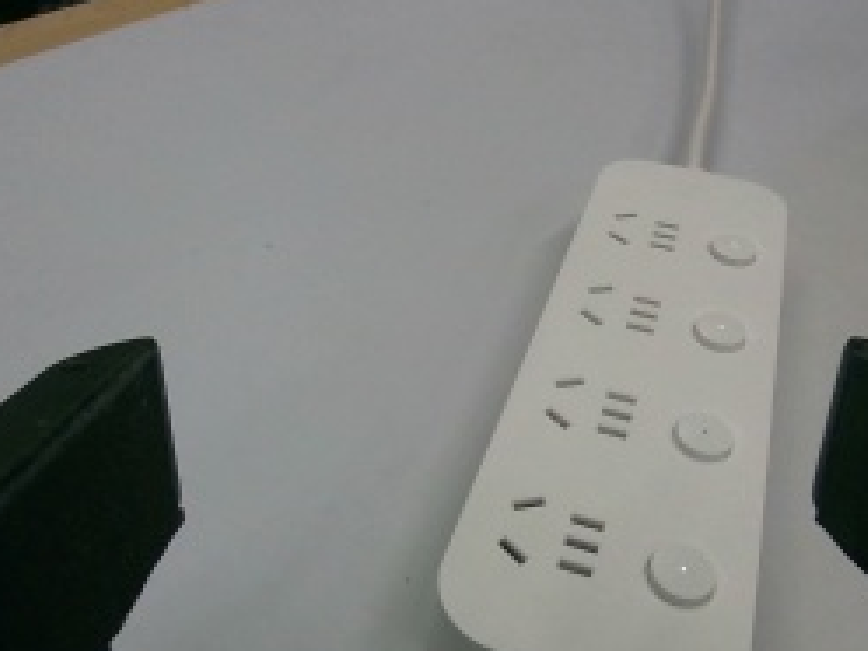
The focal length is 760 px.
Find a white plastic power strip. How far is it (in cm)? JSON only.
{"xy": [589, 645], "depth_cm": 15.7}
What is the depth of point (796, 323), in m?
0.27
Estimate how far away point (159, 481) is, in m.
0.09
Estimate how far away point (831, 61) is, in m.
0.43
